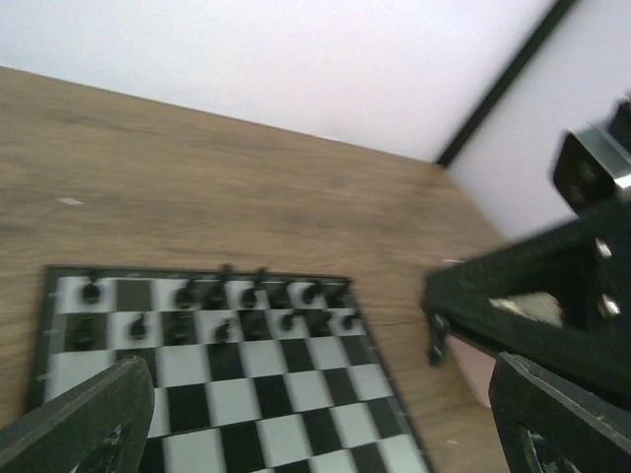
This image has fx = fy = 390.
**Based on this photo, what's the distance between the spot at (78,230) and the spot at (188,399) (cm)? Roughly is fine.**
roughly 19 cm

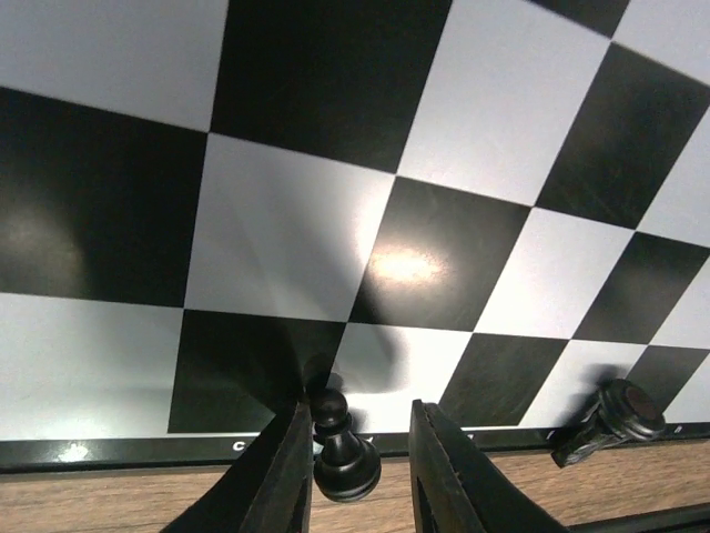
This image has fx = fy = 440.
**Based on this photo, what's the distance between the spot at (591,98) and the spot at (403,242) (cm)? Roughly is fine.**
roughly 4 cm

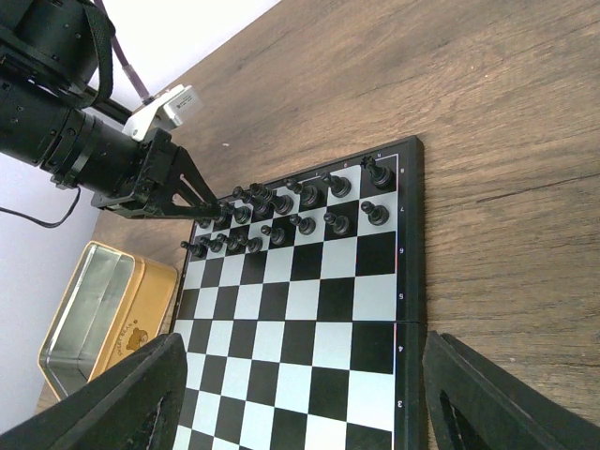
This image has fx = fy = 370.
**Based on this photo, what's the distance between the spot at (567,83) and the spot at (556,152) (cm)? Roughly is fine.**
roughly 5 cm

